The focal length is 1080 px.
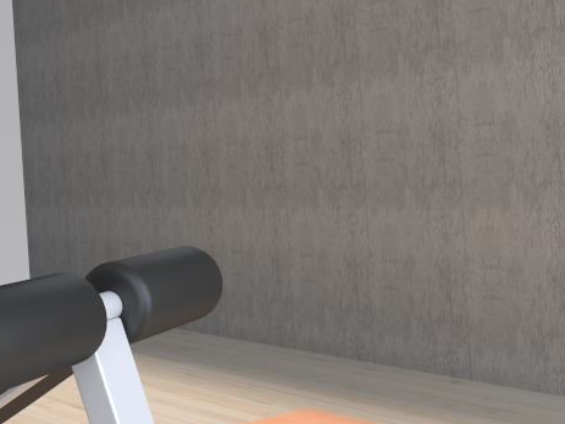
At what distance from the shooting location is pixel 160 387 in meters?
4.05

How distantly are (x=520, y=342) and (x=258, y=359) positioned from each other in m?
1.20

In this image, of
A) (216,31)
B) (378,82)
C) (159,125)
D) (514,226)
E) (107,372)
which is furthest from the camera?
(159,125)

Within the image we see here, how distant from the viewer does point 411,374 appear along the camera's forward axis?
4107mm

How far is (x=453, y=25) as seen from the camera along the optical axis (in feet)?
12.8

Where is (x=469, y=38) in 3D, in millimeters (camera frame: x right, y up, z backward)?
(650, 607, -3848)

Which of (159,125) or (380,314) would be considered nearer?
(380,314)

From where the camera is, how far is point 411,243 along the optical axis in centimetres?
414

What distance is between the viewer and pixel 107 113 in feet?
19.3

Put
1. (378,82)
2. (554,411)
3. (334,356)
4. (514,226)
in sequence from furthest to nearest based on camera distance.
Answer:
1. (334,356)
2. (378,82)
3. (514,226)
4. (554,411)

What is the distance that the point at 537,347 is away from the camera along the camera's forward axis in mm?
3718

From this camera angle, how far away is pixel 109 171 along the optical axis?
591 cm

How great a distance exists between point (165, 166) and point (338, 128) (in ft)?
4.36

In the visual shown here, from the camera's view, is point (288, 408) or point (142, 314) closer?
point (142, 314)

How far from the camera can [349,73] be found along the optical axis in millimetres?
4340

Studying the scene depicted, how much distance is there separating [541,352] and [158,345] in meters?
1.95

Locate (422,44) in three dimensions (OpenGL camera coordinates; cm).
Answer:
(51, 61, -402)

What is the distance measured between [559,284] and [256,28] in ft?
6.11

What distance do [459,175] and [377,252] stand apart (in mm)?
529

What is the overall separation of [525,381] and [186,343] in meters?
1.78

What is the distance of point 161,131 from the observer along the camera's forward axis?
5.46 metres

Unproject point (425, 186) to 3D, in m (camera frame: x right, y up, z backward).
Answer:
(0.53, 0.10, -4.07)
